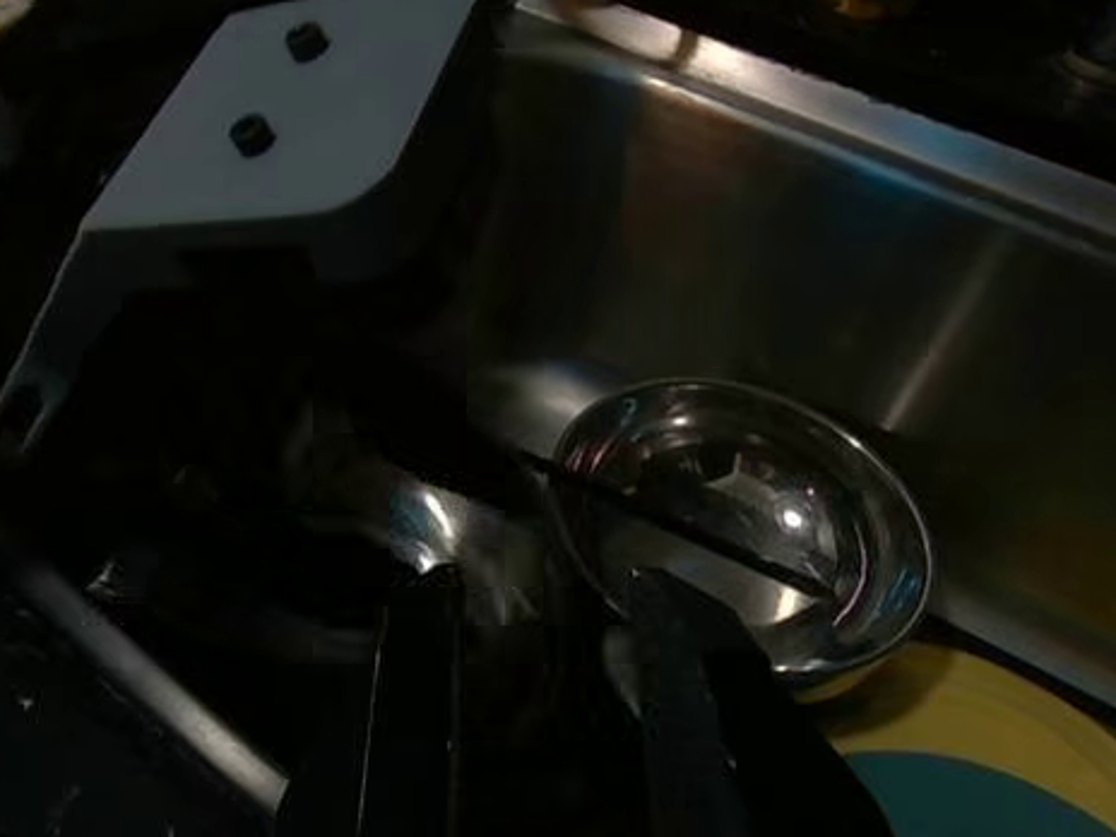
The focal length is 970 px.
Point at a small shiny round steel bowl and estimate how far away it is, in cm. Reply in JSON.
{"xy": [732, 458], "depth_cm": 45.5}
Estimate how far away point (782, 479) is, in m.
0.448
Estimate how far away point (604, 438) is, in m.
0.457
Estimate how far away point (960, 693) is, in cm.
42.2
